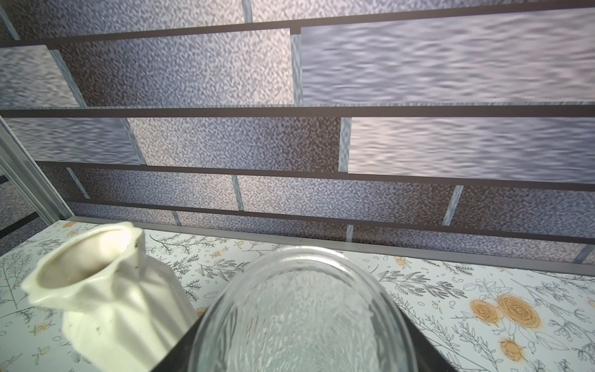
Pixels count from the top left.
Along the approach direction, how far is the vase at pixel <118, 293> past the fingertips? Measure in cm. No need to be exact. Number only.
2
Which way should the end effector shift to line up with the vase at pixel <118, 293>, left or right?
left
